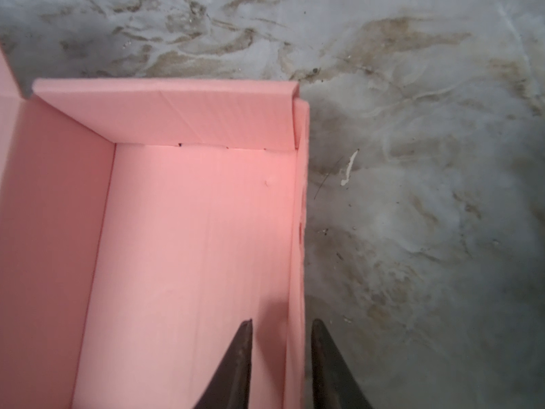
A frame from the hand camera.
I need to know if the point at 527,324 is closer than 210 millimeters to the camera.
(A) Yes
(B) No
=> (A) Yes
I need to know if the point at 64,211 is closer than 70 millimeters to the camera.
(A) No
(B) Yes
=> (A) No
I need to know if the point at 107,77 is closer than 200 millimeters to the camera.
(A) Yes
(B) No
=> (A) Yes
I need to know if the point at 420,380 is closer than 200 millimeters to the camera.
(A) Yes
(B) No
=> (A) Yes
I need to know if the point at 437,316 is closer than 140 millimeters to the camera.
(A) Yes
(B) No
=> (A) Yes
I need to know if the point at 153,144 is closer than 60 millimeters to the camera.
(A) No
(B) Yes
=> (A) No
